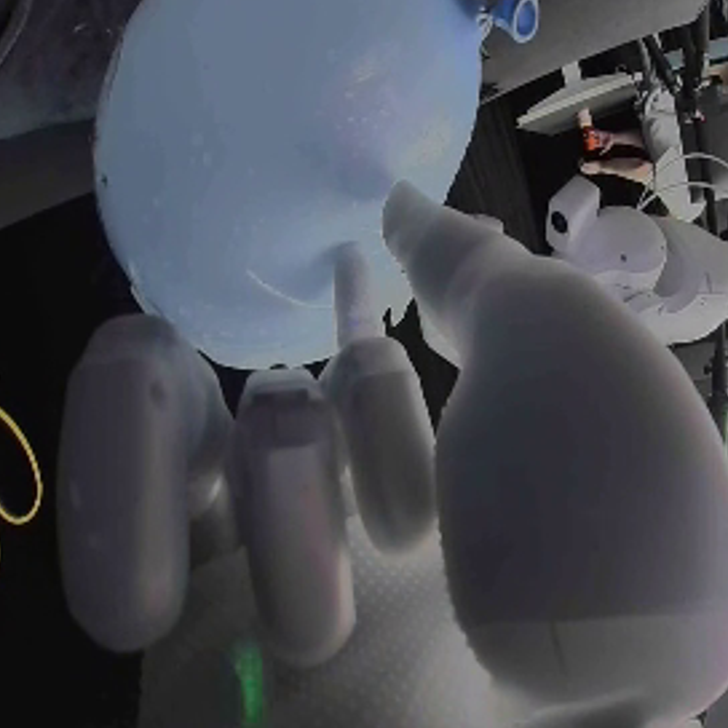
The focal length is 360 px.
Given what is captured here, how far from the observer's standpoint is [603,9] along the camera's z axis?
0.279m

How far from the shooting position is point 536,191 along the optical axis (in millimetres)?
2370

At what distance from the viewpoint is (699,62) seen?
1.219 ft

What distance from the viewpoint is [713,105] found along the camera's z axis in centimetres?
70.8

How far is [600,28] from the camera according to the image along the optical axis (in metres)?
0.329

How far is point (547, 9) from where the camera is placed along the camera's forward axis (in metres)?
0.274
